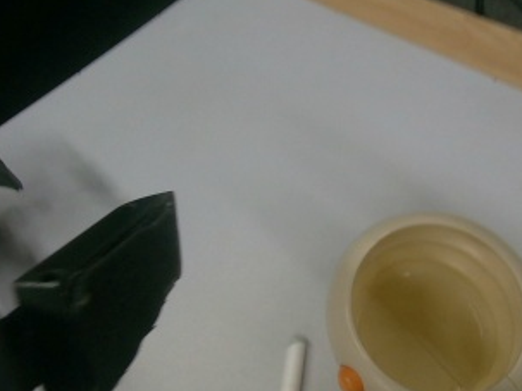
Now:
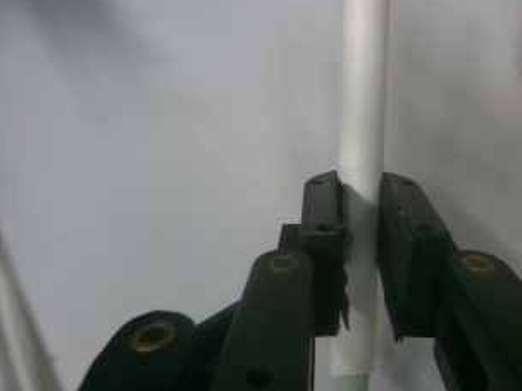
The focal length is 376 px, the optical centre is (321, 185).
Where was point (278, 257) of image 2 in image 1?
on the gripper
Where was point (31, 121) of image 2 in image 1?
out of view
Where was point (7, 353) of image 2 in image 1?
out of view
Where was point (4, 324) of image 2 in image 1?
out of view
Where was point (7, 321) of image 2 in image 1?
out of view
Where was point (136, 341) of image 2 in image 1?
on the gripper
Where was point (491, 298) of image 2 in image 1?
on the gripper
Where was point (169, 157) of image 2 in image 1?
out of view
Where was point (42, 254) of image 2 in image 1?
out of view
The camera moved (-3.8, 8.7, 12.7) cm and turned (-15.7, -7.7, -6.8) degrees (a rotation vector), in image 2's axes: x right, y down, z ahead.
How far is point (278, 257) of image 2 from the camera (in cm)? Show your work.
In image 1: it moves with the camera, so can't triangulate
Depth ≈ 7.0 cm
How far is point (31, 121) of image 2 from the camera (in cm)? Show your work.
In image 1: out of view, so can't triangulate
Depth ≈ 19.8 cm
